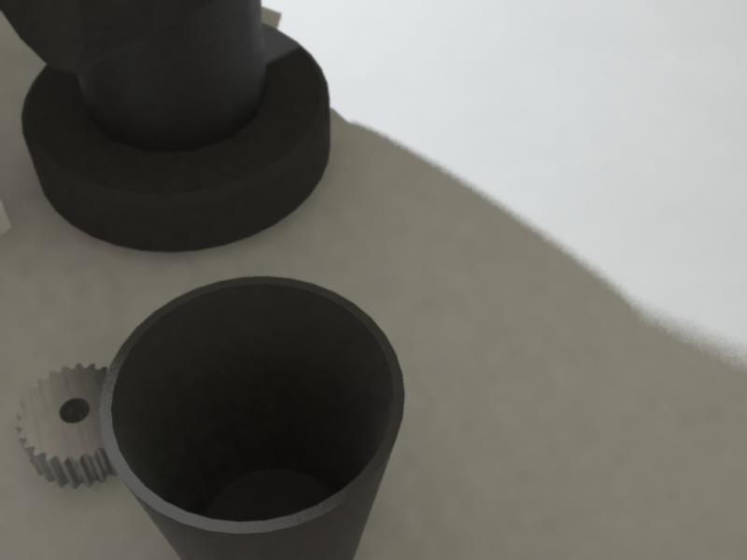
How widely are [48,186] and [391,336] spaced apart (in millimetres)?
162

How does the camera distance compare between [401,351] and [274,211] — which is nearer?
[401,351]

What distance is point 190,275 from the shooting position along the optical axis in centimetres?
39.6

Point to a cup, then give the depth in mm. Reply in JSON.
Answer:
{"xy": [255, 419], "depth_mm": 314}

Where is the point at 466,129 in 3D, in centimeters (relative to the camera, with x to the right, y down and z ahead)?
(4.6, -7.5, 46.1)

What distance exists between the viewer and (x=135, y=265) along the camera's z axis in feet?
1.308

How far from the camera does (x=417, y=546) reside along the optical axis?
0.321 metres

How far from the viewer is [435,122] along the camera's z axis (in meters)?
0.463

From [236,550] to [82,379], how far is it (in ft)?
0.423

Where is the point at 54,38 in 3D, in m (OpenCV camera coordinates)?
(-0.113, -0.086, 0.331)

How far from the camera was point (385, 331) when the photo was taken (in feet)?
1.245

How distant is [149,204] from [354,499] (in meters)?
0.188

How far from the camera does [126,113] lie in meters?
0.380

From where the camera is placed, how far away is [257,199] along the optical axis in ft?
1.286

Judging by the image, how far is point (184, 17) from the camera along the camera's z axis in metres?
0.346

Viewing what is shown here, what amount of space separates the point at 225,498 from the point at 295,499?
24mm

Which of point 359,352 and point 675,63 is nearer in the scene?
point 359,352

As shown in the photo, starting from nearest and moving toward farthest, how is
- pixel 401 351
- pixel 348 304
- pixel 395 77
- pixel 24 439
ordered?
pixel 348 304
pixel 24 439
pixel 401 351
pixel 395 77
